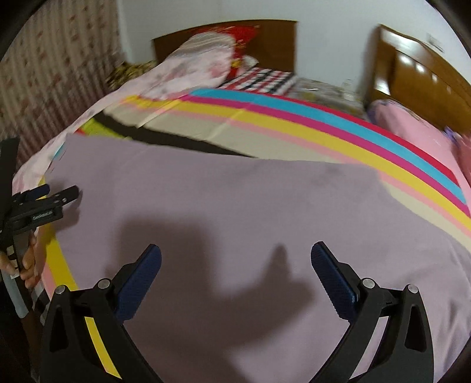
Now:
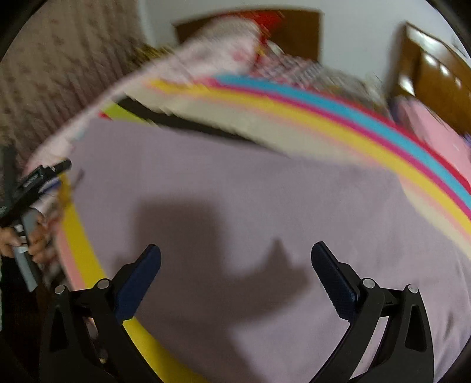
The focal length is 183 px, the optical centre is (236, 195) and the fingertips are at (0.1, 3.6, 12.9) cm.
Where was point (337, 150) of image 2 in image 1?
[316, 154]
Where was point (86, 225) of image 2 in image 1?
[67, 245]
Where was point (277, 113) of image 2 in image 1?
[253, 123]
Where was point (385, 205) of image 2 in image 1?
[369, 202]
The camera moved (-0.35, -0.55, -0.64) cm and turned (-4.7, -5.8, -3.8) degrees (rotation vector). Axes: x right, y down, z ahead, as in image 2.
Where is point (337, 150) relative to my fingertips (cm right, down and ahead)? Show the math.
In image 1: (316, 154)
Lens distortion: too large to triangulate
Depth ~ 23.5 cm
Right of the camera ~ 14.8 cm
Down from the camera ~ -6.6 cm
From the fingertips = (right, down, depth) - fingertips = (14.8, -6.6, 23.5) - (0.1, 3.6, 12.9) = (14.7, -10.2, 10.6) cm
Between the fingers? no
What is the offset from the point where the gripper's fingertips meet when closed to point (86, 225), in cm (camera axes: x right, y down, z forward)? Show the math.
In image 1: (67, 245)
Lens distortion: too large to triangulate
Depth ~ 19.5 cm
Right of the camera ~ -21.8 cm
Down from the camera ~ 4.3 cm
From the fingertips = (right, down, depth) - fingertips = (-21.8, 4.3, 19.5) - (0.1, 3.6, 12.9) = (-21.9, 0.7, 6.6) cm
Between the fingers? no
